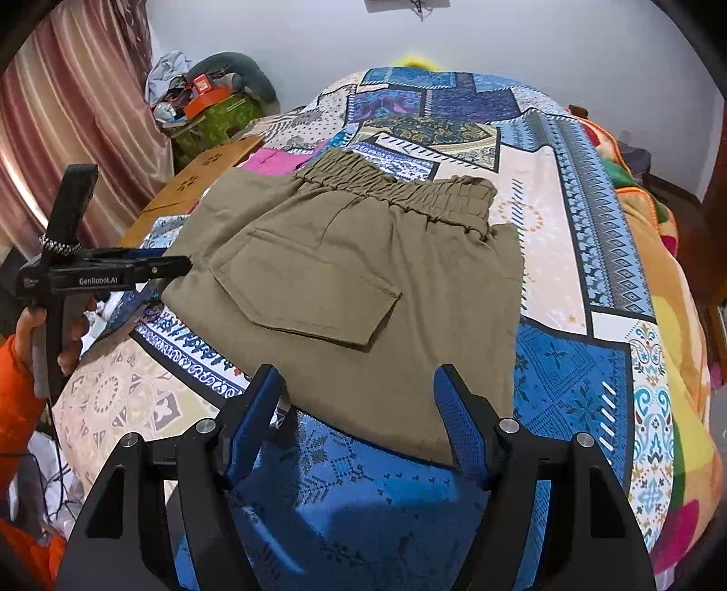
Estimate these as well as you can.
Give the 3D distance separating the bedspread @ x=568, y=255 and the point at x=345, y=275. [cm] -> 22.0
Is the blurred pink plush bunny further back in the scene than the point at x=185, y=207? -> not found
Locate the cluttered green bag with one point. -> x=214, y=118
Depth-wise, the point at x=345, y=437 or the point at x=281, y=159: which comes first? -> point at x=345, y=437
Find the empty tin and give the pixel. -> not in this picture
